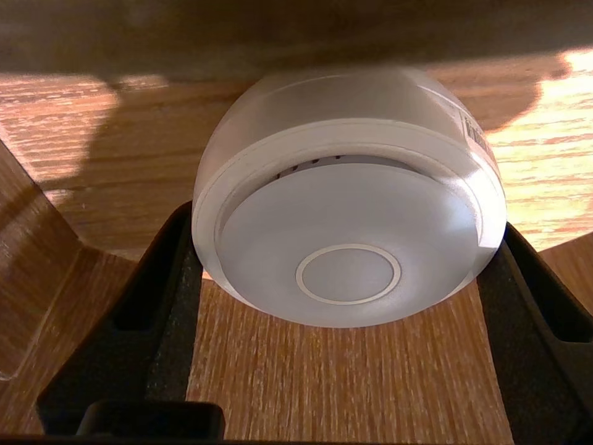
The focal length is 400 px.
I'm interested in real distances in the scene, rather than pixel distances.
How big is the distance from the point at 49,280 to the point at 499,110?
18.6 cm

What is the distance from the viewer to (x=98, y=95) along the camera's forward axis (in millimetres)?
135

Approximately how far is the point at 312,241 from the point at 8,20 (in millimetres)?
110

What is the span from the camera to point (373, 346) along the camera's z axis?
0.619 feet

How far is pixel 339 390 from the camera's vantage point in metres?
0.18

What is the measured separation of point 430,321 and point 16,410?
171mm

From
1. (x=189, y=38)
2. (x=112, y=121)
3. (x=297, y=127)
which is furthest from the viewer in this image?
(x=112, y=121)

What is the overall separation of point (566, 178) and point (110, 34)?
16.9cm

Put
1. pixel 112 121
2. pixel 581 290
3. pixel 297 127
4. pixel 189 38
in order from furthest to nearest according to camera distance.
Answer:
1. pixel 581 290
2. pixel 112 121
3. pixel 189 38
4. pixel 297 127

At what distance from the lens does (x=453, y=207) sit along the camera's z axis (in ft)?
0.29

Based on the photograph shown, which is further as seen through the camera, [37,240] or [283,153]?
[37,240]

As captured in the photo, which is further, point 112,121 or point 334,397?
point 334,397

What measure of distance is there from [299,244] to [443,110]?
0.04 m

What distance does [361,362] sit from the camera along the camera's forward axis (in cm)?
18.4

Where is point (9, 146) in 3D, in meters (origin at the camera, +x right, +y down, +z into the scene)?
(-0.106, -0.028, 0.151)

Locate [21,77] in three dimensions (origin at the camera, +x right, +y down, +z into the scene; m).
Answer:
(-0.088, -0.047, 0.131)

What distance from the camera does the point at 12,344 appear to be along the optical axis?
0.483 ft

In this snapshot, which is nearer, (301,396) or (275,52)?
(275,52)

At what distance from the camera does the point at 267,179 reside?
3.53 inches

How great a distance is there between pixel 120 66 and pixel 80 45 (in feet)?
0.04

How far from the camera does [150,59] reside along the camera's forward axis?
0.12 meters

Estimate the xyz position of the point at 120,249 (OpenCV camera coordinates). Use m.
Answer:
(-0.084, 0.013, 0.194)

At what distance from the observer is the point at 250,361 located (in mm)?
185
